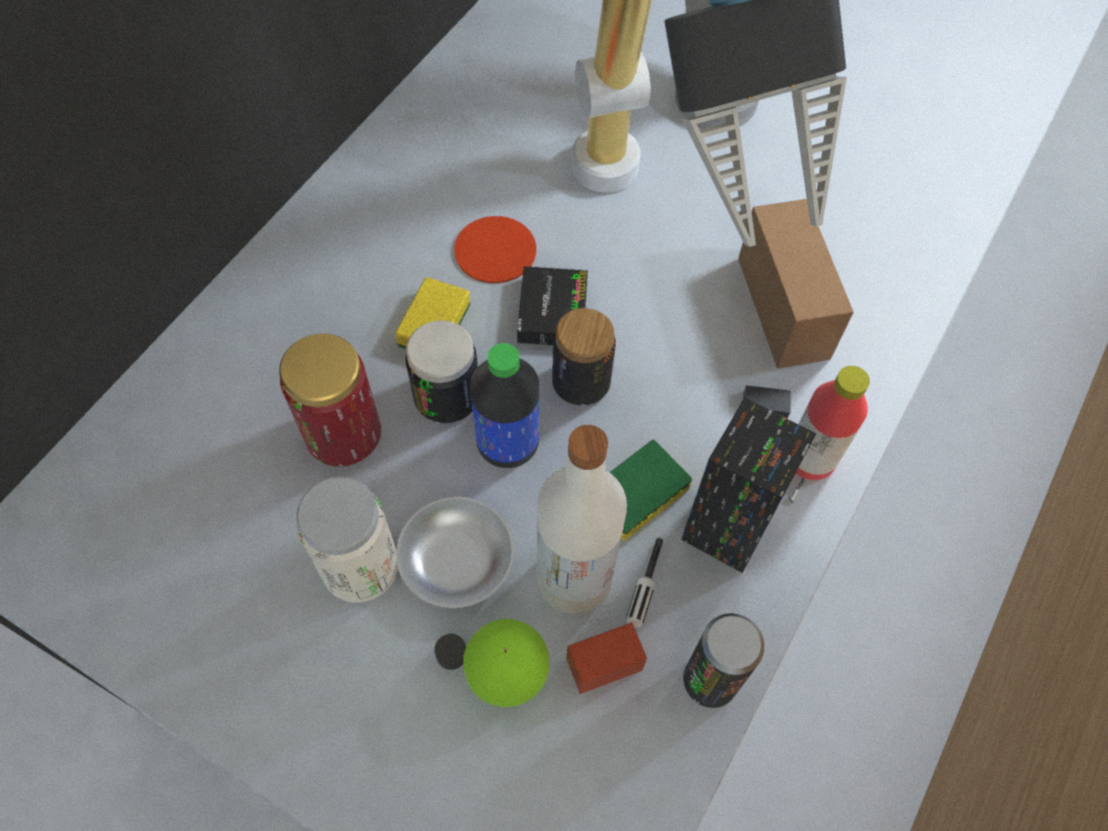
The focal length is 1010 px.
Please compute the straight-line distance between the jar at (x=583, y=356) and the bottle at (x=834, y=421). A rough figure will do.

approximately 254 millimetres

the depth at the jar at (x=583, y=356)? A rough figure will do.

approximately 1025 millimetres

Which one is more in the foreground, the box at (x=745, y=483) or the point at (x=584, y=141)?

the box at (x=745, y=483)

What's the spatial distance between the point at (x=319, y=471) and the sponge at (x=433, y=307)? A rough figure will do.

approximately 224 millimetres

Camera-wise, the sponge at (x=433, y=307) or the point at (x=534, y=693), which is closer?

the point at (x=534, y=693)

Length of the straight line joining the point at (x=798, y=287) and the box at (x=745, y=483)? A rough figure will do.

approximately 298 millimetres

